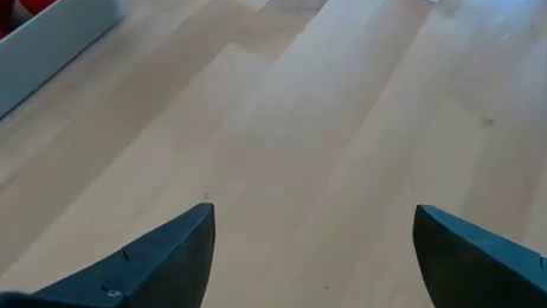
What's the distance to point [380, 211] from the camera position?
288mm
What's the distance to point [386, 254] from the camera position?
273mm
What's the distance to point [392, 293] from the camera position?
262mm
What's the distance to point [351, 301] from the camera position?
258mm
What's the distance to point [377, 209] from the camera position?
289mm
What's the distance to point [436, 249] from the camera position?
85mm
